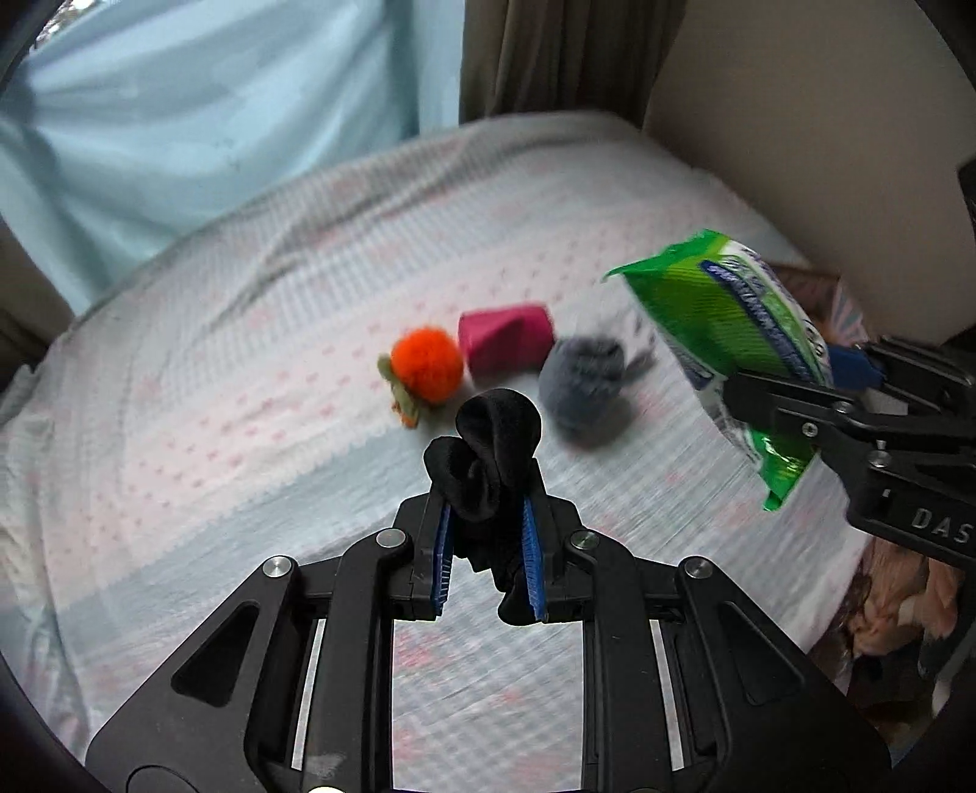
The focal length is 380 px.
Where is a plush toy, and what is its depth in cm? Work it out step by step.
Position in the image: (421, 370)
Endpoints: (393, 395), (455, 342)
Span in pixels = sqrt((455 - 393)**2 + (395 - 342)**2) = 82 px
Real span ~ 7.5 cm
Depth = focal length * real span / span in pixels = 380 * 7.5 / 82 = 34.8 cm
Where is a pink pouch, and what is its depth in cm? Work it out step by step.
Position in the image: (499, 340)
Endpoints: (502, 308), (511, 371)
Span in pixels = sqrt((511 - 502)**2 + (371 - 308)**2) = 64 px
Real span ~ 6.7 cm
Depth = focal length * real span / span in pixels = 380 * 6.7 / 64 = 39.8 cm
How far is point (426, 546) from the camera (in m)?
0.079
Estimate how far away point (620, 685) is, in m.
0.041
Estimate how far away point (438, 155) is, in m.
0.570
